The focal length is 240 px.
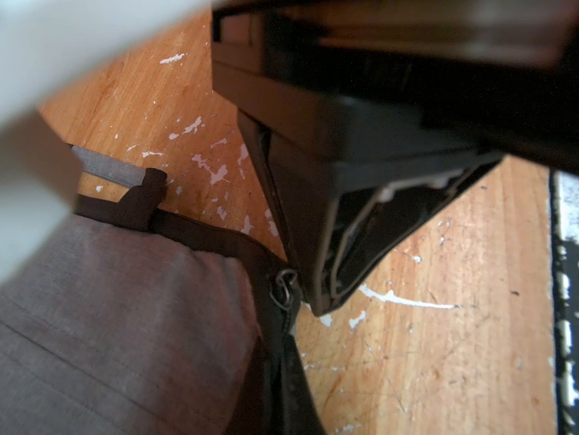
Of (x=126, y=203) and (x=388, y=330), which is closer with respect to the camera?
(x=388, y=330)

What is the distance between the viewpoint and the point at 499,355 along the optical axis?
0.122m

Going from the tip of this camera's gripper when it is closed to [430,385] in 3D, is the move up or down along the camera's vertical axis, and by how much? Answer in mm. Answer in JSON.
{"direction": "down", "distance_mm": 26}

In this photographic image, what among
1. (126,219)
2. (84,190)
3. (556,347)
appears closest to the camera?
(556,347)

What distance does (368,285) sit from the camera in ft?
0.461

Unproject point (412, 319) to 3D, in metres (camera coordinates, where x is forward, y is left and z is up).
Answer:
(0.132, -0.063, -0.049)

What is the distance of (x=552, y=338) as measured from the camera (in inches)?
4.76

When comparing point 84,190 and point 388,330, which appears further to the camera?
point 84,190

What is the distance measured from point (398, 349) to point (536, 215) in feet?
0.318

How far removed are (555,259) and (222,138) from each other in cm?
21.0

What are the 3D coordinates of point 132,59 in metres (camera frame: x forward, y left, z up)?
(0.250, 0.173, 0.162)

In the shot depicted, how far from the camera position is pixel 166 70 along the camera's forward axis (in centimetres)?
23.2

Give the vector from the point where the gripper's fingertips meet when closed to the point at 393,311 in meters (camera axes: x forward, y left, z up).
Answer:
(0.039, -0.062, 0.002)

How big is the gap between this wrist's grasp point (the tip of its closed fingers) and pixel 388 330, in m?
0.069

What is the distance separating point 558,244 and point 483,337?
58mm

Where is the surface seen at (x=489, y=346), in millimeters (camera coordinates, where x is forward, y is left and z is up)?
(124, -94, -57)

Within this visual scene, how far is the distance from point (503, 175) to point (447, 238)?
0.047 metres

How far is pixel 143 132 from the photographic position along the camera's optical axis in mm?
213

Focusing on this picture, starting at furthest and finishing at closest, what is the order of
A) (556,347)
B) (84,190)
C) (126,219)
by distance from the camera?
(84,190)
(126,219)
(556,347)

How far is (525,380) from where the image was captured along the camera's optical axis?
11.8cm

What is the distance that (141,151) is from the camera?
0.675 ft

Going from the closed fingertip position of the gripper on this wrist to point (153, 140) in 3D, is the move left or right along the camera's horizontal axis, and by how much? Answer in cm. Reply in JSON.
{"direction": "left", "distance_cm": 11.4}

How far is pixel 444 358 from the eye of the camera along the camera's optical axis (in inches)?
4.93

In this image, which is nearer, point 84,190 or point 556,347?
point 556,347

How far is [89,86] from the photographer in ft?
0.831

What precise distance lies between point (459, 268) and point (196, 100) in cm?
22.5
